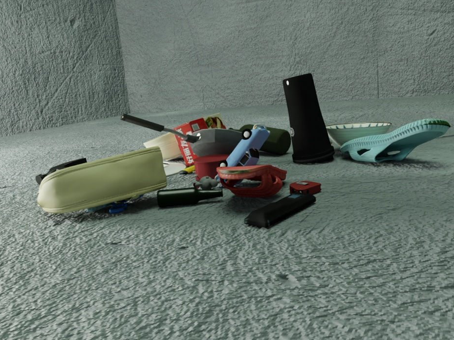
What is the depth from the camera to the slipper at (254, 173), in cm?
85.3
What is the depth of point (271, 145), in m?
1.272
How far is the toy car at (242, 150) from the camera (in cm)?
94.3
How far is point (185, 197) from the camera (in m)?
0.832
